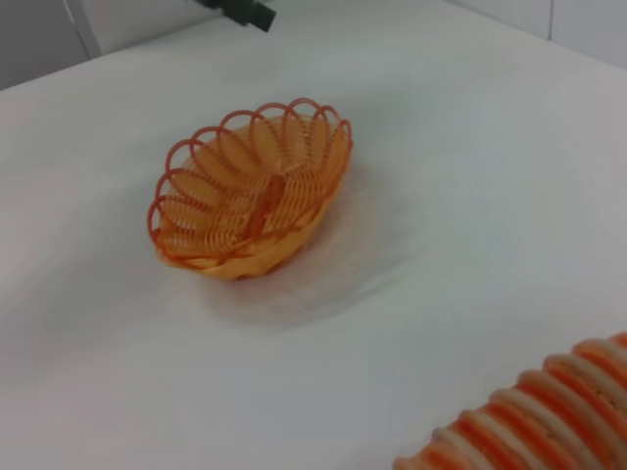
[request] What's the extra depth of pixel (x=42, y=248) beyond pixel (x=352, y=443)?
[reply] 0.181 metres
